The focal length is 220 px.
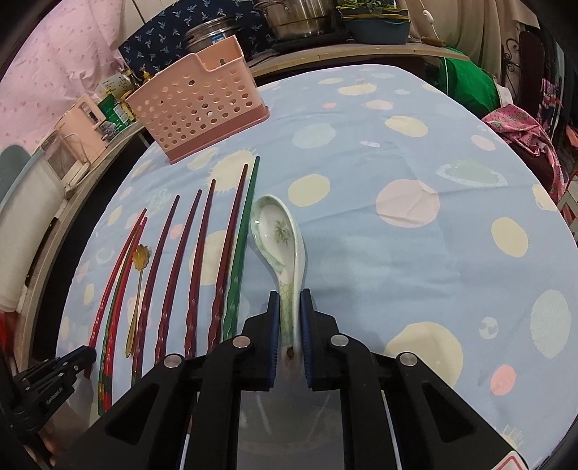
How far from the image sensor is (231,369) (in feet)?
0.193

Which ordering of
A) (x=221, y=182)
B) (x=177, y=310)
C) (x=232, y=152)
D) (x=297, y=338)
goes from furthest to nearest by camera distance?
(x=232, y=152), (x=221, y=182), (x=177, y=310), (x=297, y=338)

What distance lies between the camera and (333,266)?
0.135 m

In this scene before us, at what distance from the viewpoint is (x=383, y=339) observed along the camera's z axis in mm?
102

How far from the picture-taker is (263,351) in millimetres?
72

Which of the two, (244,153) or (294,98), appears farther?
(294,98)

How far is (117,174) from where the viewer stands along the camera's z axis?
0.534m

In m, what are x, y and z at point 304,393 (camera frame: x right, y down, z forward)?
(0.007, 0.079, 0.099)

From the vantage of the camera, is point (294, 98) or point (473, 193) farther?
point (294, 98)

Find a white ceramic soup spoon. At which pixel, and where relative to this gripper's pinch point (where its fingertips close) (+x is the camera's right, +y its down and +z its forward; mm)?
(280,238), offset (-8, -40, 20)

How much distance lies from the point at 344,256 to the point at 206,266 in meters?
0.106

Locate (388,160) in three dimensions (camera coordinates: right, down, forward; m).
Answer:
(0.084, -0.071, 0.170)

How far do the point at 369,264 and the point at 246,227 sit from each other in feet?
0.320

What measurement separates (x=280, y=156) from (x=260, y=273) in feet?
0.426

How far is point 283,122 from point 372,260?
0.738 ft

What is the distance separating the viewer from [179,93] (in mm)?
232

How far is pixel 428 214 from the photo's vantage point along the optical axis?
0.429 feet

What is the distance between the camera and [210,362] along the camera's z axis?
0.061 metres
